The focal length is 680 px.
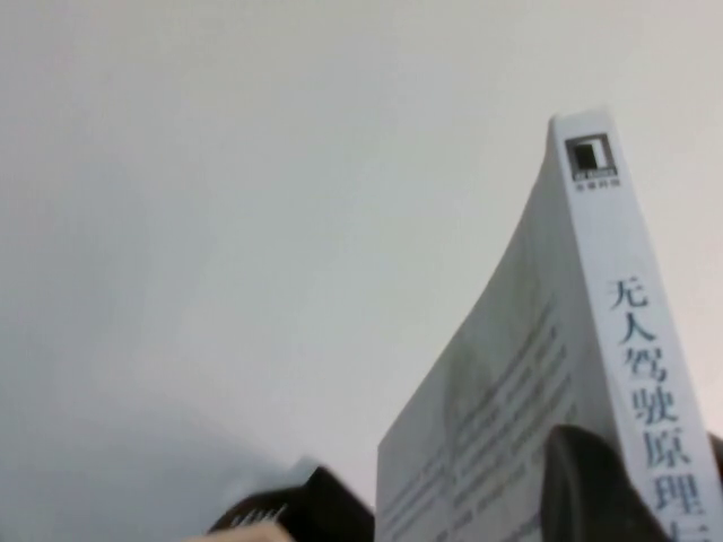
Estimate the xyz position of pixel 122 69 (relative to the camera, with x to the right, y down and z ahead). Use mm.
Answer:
(-153, -140, 459)

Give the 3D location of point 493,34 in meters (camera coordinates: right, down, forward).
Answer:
(0.090, -0.158, 0.442)

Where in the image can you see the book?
(531,395)

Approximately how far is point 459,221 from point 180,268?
0.20 metres

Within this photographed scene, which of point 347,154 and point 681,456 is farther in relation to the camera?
point 347,154

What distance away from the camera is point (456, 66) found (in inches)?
17.57

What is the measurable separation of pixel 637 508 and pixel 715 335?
42.6 cm

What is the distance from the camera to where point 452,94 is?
1.473 feet

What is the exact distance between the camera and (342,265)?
18.52 inches

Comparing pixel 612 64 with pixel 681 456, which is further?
pixel 612 64

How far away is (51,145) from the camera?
1.536ft

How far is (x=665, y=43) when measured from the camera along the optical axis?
1.428ft

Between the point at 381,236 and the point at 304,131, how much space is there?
0.287ft

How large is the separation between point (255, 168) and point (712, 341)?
1.071ft

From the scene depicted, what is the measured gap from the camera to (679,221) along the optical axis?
0.45 meters

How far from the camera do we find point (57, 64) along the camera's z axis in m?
0.46

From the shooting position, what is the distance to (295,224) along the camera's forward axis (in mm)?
468
